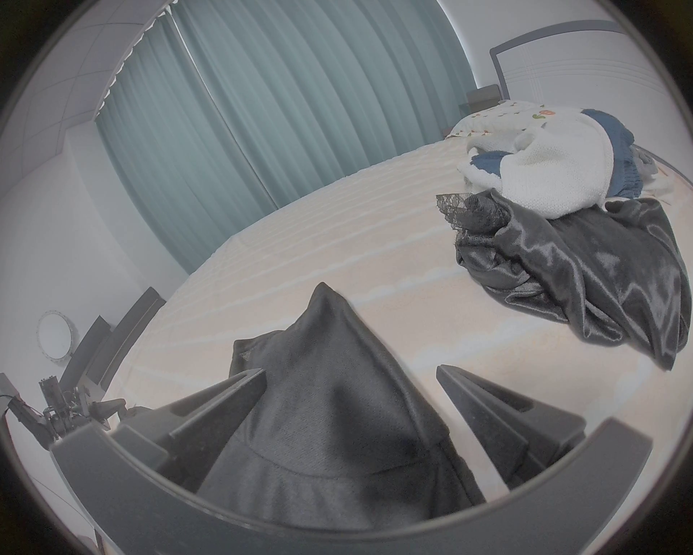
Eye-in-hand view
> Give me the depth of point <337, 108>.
37.8in from the camera.
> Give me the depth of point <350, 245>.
11.4in from the camera.
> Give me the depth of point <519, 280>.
4.0in from the camera.
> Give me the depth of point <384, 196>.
15.9in from the camera.
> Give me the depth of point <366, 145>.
43.4in from the camera.
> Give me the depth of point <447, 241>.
7.6in from the camera.
